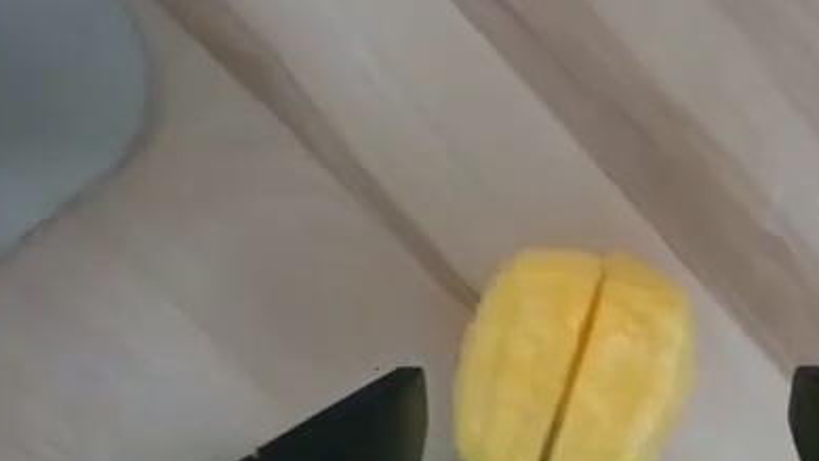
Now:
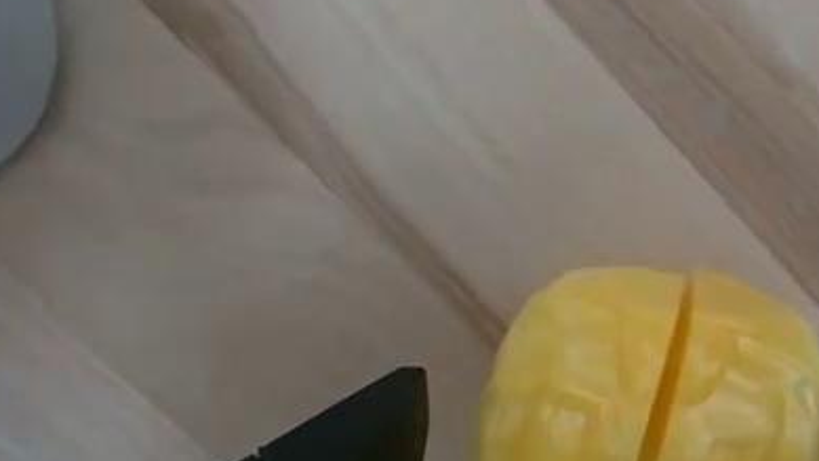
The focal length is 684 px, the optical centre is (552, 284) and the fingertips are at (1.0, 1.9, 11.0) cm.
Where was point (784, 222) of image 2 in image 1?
[670, 215]
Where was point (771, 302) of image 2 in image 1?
[659, 275]
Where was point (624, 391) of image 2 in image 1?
[561, 332]
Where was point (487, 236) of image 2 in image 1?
[453, 219]
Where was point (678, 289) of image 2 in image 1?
[597, 266]
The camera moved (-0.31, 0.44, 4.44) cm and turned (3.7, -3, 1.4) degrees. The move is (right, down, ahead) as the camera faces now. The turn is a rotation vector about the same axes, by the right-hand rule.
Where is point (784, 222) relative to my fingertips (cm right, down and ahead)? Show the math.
In image 1: (670, 215)
Lens distortion: small
Without the rotation = (670, 215) rotated by (-3.7, 3, -1.4) degrees = (705, 256)
Disparity in x = 705 - 784 = -79 px
Pixels from centre = 705 - 552 = 153 px
Depth = (focal length · move right - pixels from centre · move ahead) / disparity = (684 · (-0.31) - 153 · 4.44) / (-79) = (-212.04 - 679.32) / (-79) = -891.36 / (-79) = 11.3 cm
Right of the camera = (x - centre x) · depth / focal length = (784 - 552) · 11.3 / 684 = 3.8 cm
Down from the camera = (y - centre y) · depth / focal length = (222 - 284) · 11.3 / 684 = -1.0 cm
From the fingertips = (right, down, depth) - fingertips = (3.8, -1.0, 11.3) - (1.0, 1.9, 11.0) = (2.8, -2.9, 0.3) cm
Between the fingers? no
